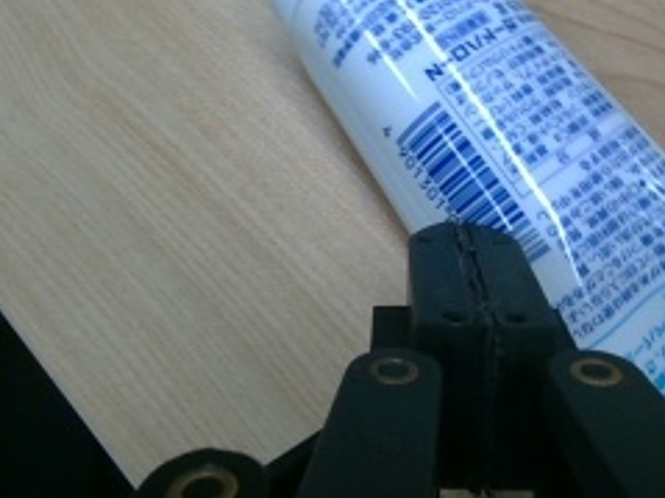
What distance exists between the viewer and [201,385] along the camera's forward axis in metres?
0.135

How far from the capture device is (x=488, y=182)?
4.06 inches

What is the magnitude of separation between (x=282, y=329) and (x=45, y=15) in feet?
0.371

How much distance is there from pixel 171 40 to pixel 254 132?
37mm

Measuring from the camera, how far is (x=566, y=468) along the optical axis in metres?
0.066

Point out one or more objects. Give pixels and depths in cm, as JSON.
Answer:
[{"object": "white tube", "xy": [541, 151], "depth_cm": 10.8}]

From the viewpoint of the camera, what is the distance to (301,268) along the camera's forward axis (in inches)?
5.34

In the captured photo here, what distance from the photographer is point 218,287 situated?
0.458ft

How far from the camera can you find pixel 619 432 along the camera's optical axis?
0.185 ft

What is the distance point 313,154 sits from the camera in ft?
0.467

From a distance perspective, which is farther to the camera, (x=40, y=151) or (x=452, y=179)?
(x=40, y=151)

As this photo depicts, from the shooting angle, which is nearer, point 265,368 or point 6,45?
point 265,368

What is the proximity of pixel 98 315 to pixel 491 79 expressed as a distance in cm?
10.1

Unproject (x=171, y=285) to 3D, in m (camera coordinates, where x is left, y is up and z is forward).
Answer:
(0.036, -0.008, 0.143)

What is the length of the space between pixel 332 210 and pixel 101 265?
0.184 ft

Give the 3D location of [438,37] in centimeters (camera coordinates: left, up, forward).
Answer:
(-2.0, 4.0, 11.3)

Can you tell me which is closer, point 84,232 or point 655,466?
point 655,466

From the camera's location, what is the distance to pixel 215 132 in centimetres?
15.0
